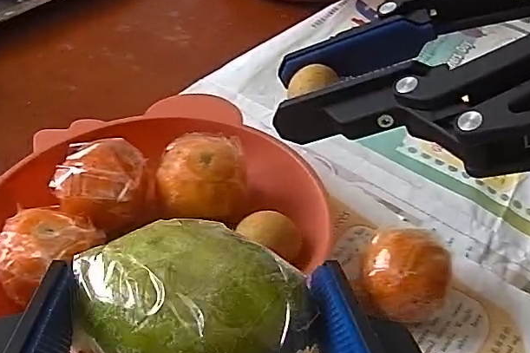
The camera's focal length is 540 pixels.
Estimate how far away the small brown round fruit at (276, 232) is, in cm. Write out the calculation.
Real size ≈ 2.6 cm
Endpoints: (247, 216), (301, 246)
Apparent size = √((301 - 247)² + (246 - 216)²) = 62 px
Distance from the camera = focal length × real size / apparent size = 540 × 2.6 / 62 = 22.6 cm
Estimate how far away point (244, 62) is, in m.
0.340
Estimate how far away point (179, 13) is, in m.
0.406
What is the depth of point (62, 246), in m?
0.190
